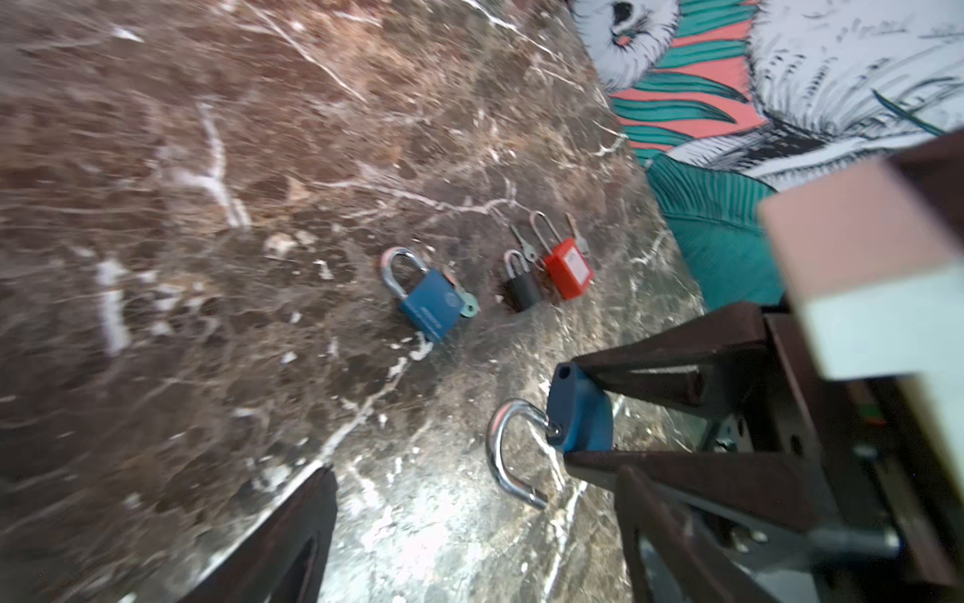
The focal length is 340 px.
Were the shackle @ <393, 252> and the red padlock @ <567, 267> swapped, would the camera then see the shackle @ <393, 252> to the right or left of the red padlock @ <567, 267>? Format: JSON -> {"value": "right"}
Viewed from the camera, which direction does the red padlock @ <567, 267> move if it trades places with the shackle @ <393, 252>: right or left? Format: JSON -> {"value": "left"}
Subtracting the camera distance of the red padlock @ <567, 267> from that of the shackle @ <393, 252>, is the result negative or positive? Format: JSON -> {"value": "negative"}
